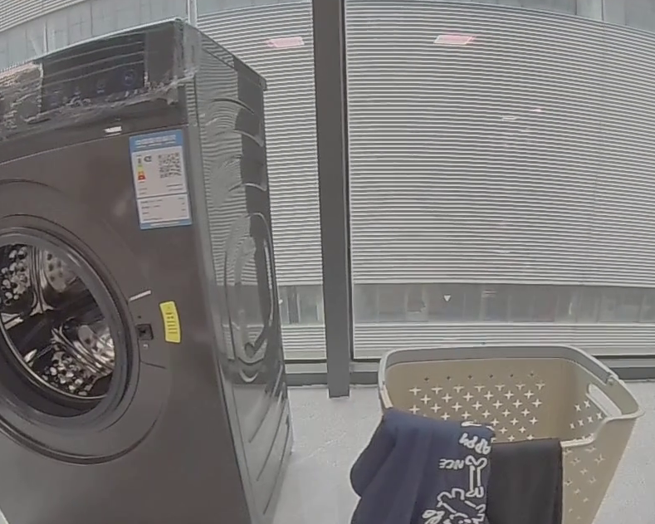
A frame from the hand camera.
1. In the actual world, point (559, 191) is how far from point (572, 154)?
About 120 millimetres
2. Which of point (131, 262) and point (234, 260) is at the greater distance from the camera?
Point (234, 260)
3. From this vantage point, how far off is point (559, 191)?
About 1233 millimetres
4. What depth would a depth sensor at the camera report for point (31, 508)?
About 669 millimetres
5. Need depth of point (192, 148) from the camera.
About 500 millimetres
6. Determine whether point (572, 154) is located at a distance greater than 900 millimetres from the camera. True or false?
True
